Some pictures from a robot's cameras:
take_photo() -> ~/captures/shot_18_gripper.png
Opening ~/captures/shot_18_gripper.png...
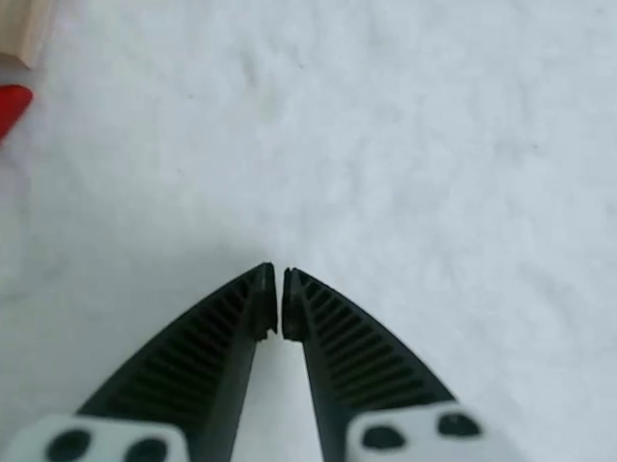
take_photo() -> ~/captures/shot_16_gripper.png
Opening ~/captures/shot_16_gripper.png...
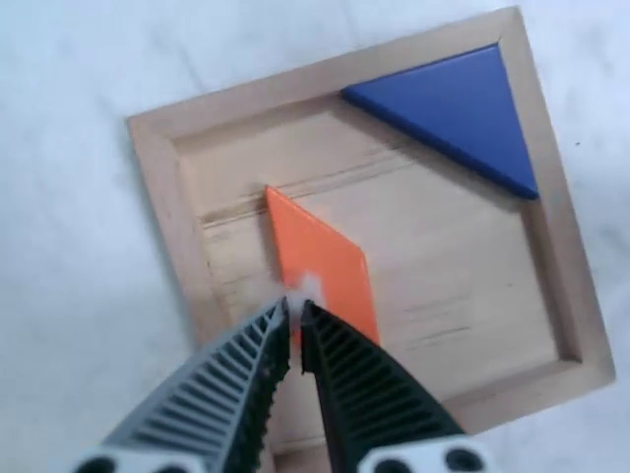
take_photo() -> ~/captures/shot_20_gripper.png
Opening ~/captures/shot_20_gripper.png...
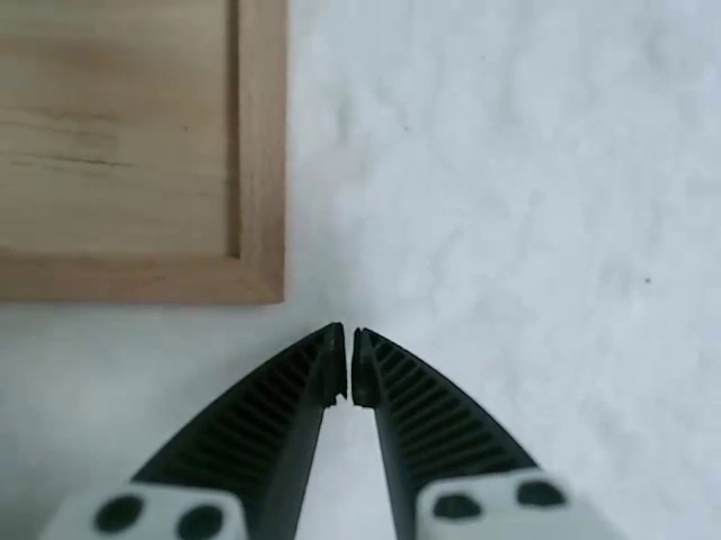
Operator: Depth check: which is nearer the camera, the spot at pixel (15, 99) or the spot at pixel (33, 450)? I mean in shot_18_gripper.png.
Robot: spot at pixel (33, 450)
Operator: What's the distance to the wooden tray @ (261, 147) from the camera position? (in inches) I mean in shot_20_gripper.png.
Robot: 4.4
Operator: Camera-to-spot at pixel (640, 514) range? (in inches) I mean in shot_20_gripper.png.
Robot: 5.6
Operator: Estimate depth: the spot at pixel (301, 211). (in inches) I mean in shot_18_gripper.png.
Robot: 5.2
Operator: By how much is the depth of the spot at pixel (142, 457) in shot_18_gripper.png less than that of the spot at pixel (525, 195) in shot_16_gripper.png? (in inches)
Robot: 2.4
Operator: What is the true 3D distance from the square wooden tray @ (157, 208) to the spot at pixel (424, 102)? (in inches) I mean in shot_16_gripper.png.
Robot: 3.3
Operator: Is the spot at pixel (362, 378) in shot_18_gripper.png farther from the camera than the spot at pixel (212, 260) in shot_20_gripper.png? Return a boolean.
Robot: false
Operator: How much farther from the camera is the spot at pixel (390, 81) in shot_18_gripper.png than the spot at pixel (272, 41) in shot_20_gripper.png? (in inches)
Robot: 1.0
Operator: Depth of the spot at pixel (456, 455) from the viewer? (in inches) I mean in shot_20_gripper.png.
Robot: 3.4
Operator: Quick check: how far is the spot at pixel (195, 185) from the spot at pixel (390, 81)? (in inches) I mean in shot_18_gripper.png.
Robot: 2.5
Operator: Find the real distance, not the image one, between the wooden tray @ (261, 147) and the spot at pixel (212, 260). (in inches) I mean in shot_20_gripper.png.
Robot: 1.1
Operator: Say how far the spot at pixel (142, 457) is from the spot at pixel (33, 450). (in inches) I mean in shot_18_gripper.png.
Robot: 0.6
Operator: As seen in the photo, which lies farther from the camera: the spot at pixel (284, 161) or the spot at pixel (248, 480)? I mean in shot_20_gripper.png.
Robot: spot at pixel (284, 161)
